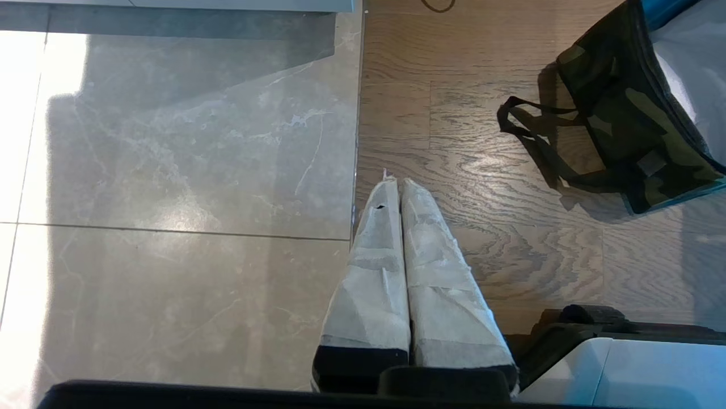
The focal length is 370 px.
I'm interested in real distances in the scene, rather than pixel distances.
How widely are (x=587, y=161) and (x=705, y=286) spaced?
11.25 inches

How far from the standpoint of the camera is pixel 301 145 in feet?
2.154

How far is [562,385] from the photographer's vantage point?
37.2 cm

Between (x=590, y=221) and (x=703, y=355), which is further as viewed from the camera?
(x=590, y=221)

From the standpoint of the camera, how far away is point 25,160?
0.667m

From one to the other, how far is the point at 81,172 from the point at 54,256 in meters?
0.157

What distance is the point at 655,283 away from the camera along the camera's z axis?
0.623 metres

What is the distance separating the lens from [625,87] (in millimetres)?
515

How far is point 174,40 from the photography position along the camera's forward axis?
68.6 cm

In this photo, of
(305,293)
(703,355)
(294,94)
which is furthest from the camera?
(294,94)

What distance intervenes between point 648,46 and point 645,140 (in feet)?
0.412

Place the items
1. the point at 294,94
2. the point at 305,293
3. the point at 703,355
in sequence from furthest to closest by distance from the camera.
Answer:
the point at 294,94, the point at 305,293, the point at 703,355

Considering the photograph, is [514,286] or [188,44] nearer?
[514,286]

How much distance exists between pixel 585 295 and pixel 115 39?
0.974 meters

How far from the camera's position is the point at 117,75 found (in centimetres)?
67.8

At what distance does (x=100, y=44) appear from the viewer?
0.688 meters

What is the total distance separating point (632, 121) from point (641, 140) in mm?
31

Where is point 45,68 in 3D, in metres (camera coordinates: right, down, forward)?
(-0.609, -0.268, 0.685)

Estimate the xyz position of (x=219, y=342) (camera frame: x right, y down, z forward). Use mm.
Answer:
(-247, 224, 613)

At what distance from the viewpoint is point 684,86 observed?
2.100 feet

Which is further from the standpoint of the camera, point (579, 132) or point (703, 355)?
point (579, 132)

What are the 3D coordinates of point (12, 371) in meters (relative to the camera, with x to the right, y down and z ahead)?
(-0.616, 0.280, 0.632)

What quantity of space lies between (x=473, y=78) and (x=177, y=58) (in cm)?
55.2
